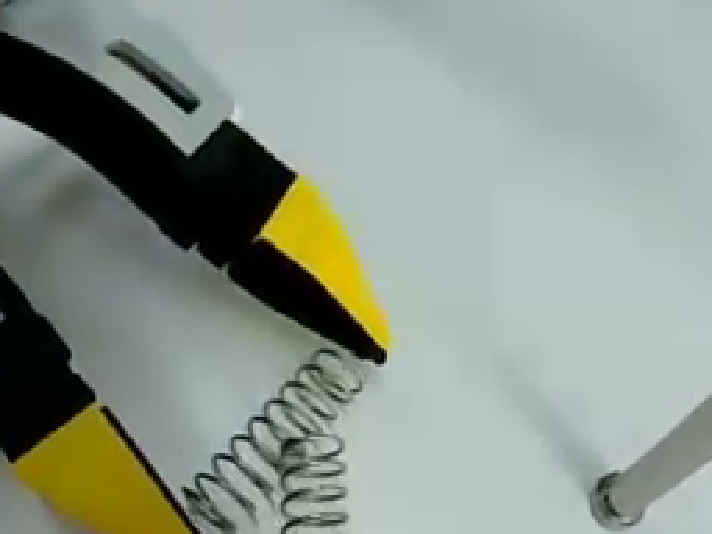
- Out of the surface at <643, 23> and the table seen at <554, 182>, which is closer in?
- the table seen at <554, 182>
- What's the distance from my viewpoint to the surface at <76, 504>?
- 9.4 cm
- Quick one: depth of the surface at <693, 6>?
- 46.8 cm
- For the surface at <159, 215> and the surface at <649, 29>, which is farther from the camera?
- the surface at <649, 29>
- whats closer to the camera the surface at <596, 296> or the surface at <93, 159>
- the surface at <93, 159>
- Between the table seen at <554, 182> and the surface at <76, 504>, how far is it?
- 20.4 cm
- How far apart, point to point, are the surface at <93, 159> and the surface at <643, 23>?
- 41.8 cm
